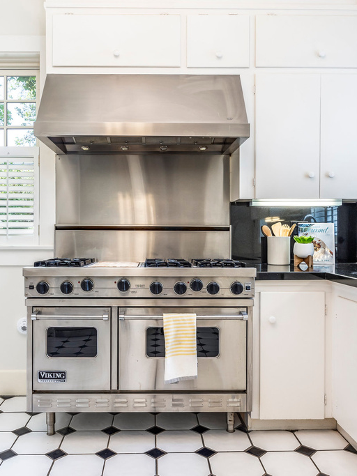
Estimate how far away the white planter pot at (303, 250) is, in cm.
245.9
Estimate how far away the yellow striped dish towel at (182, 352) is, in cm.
205.7
